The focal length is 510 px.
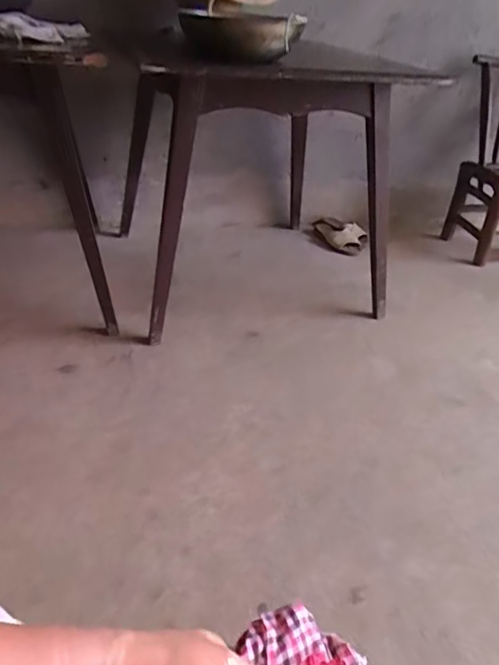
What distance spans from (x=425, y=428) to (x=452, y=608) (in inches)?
15.24

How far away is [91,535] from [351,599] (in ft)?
1.416

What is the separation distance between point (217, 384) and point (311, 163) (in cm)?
109.4

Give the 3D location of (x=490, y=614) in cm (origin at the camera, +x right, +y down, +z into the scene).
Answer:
(36.9, 43.2, 78.9)

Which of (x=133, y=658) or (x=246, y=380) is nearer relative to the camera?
(x=133, y=658)

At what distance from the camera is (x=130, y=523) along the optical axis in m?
0.876

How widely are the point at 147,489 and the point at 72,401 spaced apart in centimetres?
27.6

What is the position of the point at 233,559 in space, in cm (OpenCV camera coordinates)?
(-2.7, 36.8, 83.7)

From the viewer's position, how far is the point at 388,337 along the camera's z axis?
1407 mm

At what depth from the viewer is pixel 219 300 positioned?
5.067ft

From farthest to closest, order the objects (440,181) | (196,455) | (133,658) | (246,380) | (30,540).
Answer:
(440,181), (246,380), (196,455), (30,540), (133,658)

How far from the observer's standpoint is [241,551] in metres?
0.848

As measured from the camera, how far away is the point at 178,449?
1011 millimetres

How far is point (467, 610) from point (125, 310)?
1038 millimetres

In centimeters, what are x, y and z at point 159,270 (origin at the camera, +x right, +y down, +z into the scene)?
(-21.6, -14.9, 123.7)

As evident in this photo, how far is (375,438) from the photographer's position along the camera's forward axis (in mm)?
1069

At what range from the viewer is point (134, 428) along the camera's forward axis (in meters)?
1.051

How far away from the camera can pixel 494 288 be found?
68.89 inches

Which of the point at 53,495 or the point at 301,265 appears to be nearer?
the point at 53,495

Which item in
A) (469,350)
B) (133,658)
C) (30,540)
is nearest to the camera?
(133,658)

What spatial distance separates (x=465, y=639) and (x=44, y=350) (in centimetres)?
102.5

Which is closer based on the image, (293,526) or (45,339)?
(293,526)

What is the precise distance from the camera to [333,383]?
1.226m
